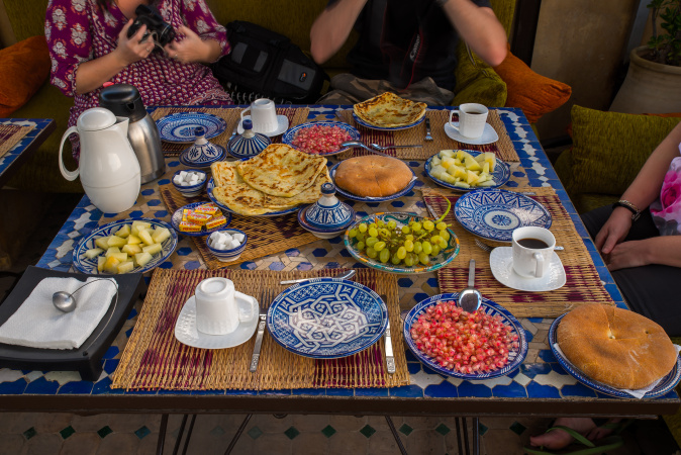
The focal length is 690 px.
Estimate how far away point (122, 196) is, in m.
1.35
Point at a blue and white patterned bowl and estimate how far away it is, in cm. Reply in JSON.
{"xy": [326, 317], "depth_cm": 109.9}
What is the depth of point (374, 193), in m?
1.38
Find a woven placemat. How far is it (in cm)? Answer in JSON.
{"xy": [232, 364], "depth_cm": 103.0}
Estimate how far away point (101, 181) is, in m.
1.31
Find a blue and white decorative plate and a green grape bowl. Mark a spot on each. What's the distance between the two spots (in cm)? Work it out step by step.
Blue and white decorative plate: at (489, 310), depth ≈ 110.9 cm
Green grape bowl: at (401, 243), depth ≈ 118.5 cm
Difference in the image plane ≈ 17.3 cm
Depth difference = 118.5 - 110.9 = 7.6 cm
Distance = sqrt(difference in the image plane^2 + depth difference^2) = sqrt(17.3^2 + 7.6^2) = 18.9 cm
